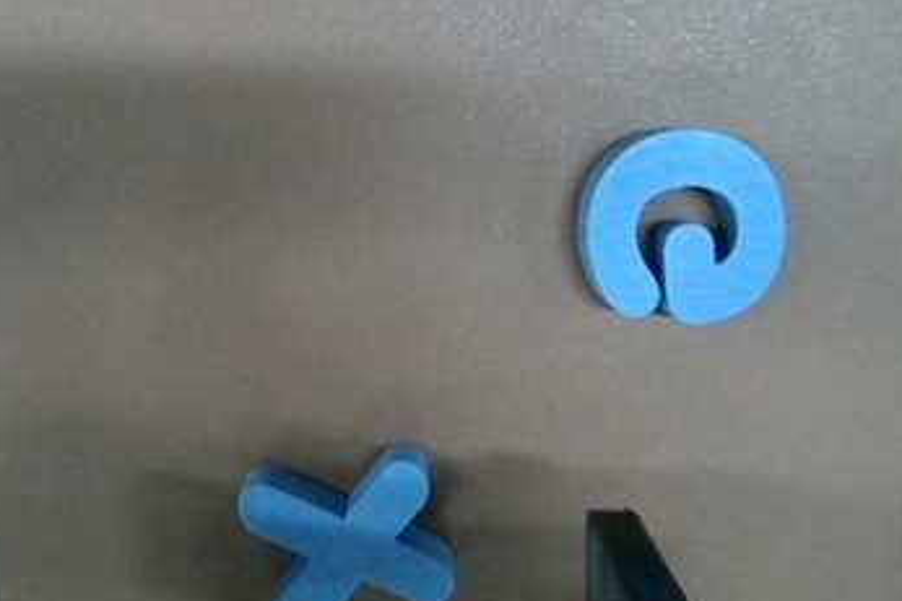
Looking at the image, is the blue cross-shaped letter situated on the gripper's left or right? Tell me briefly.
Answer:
Relative to the end effector, the blue cross-shaped letter falls on the right.
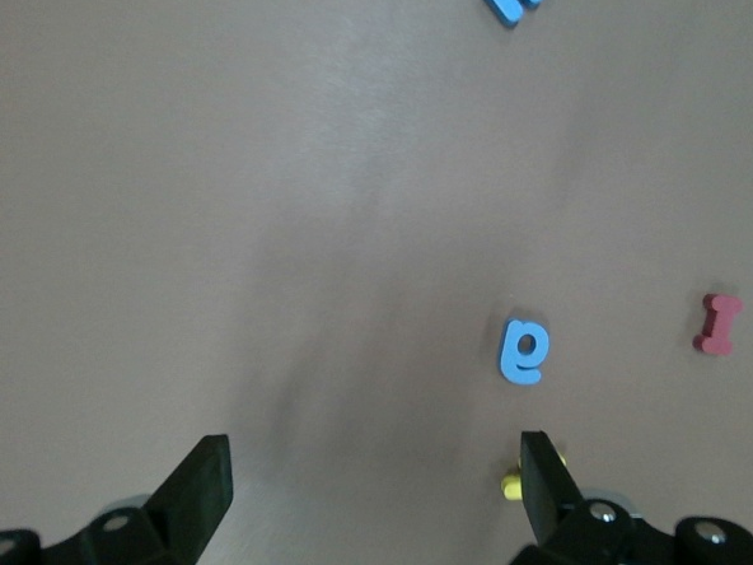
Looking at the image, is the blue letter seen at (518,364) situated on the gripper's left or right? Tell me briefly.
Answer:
Relative to the end effector, the blue letter seen at (518,364) falls on the right.
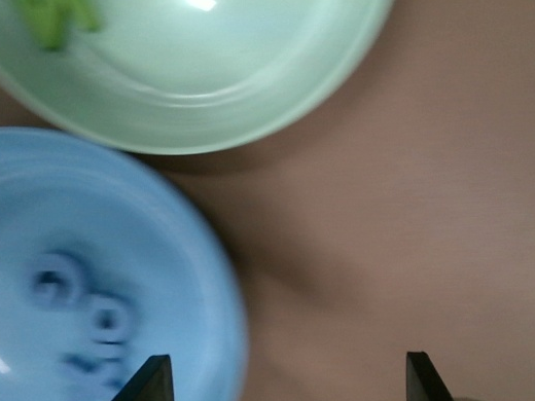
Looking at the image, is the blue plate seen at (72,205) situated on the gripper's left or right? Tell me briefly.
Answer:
Relative to the end effector, the blue plate seen at (72,205) falls on the left.
